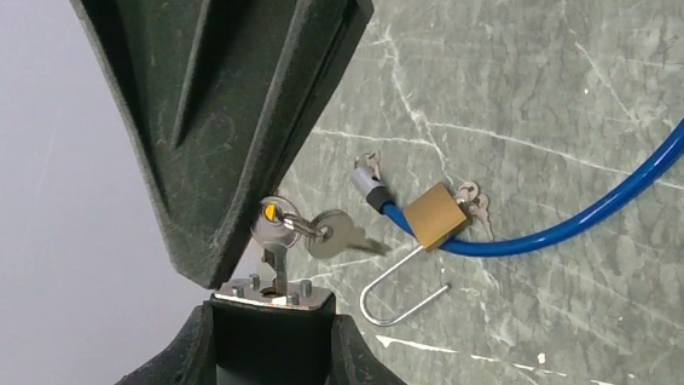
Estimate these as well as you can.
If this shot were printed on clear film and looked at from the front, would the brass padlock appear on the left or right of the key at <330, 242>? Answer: right
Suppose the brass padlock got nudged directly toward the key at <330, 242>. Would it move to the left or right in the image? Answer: left
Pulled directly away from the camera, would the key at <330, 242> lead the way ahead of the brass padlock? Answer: no
